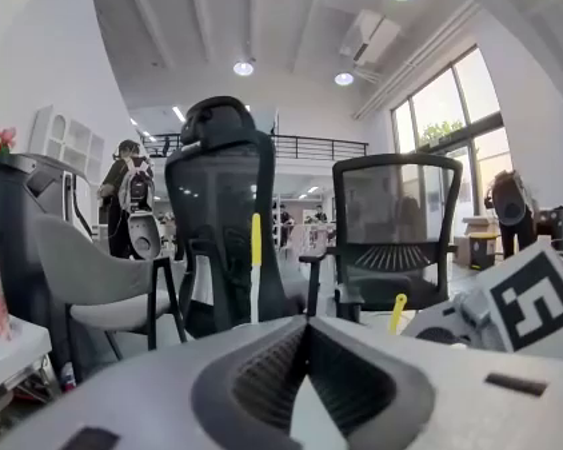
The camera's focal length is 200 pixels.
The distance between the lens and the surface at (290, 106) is 5.51m.
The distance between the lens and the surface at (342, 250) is 0.78m.
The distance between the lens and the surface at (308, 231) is 2.64m.
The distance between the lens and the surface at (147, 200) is 1.83m.
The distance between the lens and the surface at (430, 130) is 3.86m.
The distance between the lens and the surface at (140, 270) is 0.58m.
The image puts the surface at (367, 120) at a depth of 5.84m.
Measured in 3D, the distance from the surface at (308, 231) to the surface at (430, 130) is 4.23m.
